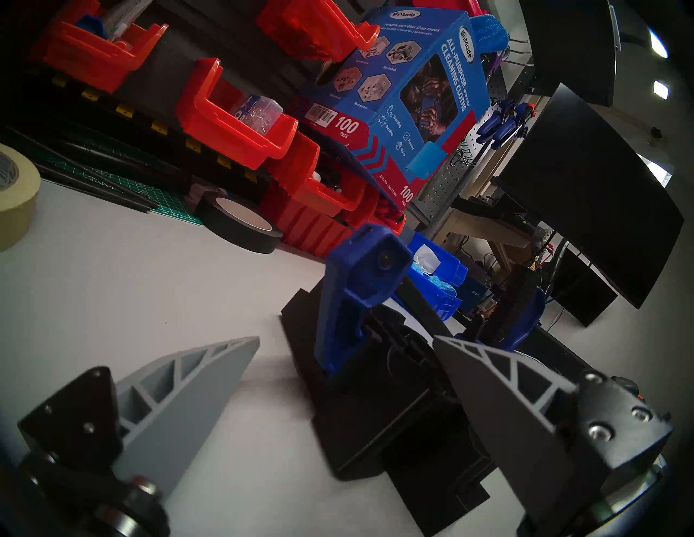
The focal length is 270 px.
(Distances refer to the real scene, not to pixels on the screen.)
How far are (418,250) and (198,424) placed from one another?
69.6cm

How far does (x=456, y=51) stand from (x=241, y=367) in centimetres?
40.9

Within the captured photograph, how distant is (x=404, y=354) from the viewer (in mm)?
121

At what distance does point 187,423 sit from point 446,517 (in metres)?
0.123

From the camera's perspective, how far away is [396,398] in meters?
0.111

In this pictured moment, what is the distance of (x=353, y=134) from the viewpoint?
0.972 ft

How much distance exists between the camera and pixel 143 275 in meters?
0.153

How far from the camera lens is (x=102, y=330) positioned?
10.1 centimetres

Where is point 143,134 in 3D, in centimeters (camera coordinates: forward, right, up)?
(36.4, -32.6, 21.8)

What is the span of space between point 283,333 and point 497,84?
37.34 inches

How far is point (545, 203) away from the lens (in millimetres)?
630

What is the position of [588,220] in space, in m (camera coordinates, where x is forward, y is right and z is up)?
(0.609, 0.648, 0.131)

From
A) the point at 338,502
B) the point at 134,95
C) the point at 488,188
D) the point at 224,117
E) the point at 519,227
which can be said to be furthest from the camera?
the point at 488,188

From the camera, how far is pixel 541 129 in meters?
0.602

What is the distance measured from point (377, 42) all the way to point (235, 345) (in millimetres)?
410

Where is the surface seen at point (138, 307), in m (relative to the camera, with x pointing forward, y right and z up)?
(0.128, -0.112, -0.021)

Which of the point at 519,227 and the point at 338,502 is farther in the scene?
the point at 519,227

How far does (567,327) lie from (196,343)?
8.480ft

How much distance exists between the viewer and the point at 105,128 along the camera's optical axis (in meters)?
0.318

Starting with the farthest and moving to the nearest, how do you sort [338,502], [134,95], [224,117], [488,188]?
[488,188] > [134,95] > [224,117] > [338,502]

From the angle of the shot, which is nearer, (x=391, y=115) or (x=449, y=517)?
(x=449, y=517)

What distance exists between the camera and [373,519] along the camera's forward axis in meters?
0.100

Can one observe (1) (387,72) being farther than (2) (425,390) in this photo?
Yes
